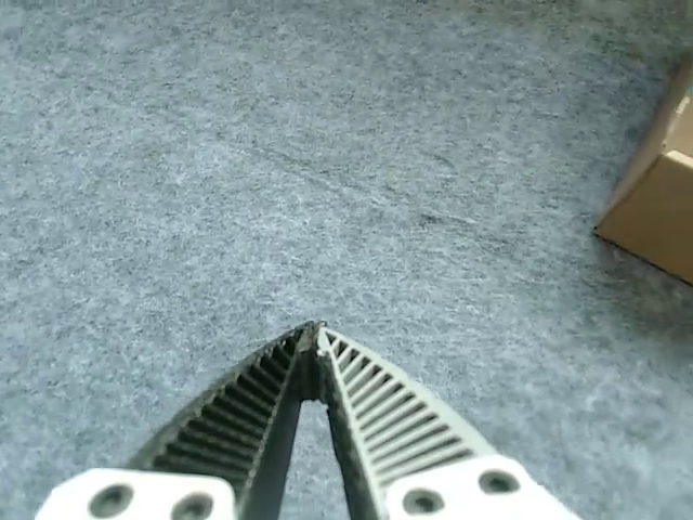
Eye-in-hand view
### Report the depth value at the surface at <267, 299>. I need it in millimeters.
192 mm

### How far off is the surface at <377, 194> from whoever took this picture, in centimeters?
21.6 cm

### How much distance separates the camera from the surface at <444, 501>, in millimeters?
70 mm

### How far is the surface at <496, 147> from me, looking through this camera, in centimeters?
22.9 cm

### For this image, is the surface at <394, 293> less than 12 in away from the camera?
Yes

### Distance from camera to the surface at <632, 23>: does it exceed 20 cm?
Yes

